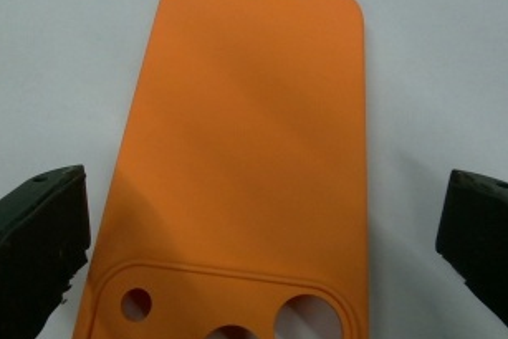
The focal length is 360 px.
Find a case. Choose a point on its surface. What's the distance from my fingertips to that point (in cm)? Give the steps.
Where the fingertips would meet: pixel (254, 171), depth ≈ 11.2 cm
Case: pixel (249, 118), depth ≈ 11.1 cm
Forward = object depth − fingertip depth = 11.1 − 11.2 = -0.1 cm
Right of the fingertips ≈ -0.2 cm
Down from the fingertips ≈ -1.6 cm
Distance = √(forward² + right² + down²) = √((-0.1)² + (-0.2)² + (-1.6)²) = 1.6 cm
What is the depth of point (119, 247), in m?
0.10
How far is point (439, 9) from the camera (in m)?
0.14
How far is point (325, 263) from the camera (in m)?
0.10
